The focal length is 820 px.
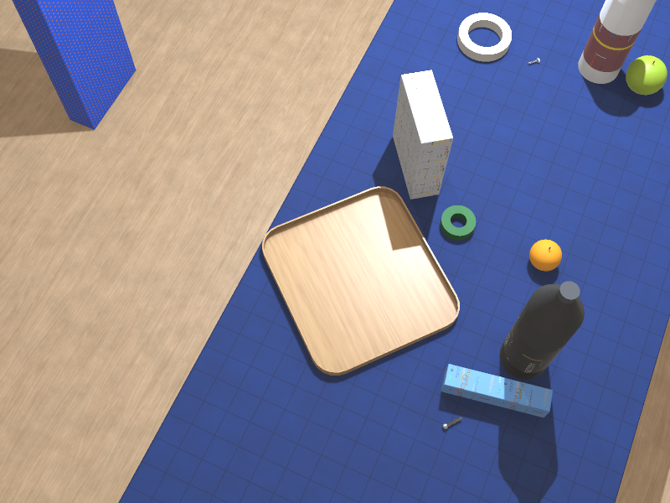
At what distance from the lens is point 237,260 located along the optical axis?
2.39 metres

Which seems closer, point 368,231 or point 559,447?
point 559,447

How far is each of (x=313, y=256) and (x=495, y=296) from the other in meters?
0.35

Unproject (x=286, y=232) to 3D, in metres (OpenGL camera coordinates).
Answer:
(-0.094, 0.037, -1.597)

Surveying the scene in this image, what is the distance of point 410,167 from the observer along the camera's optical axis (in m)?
1.58

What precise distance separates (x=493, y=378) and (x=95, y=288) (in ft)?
4.38

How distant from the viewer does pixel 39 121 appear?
8.499ft

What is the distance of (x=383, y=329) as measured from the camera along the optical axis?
4.966 feet

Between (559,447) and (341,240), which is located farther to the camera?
(341,240)

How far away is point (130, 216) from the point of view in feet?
8.03

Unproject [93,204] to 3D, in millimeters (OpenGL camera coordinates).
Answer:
(-728, 143, -2465)

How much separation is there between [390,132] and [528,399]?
619 mm

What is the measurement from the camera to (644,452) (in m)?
2.17

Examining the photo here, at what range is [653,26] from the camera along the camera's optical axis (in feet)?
6.02

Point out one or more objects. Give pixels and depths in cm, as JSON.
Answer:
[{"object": "tray", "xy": [359, 280], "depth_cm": 155.5}]

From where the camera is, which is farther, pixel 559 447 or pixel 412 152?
pixel 412 152

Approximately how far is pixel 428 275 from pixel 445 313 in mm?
84

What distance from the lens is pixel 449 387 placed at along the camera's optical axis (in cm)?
143.5
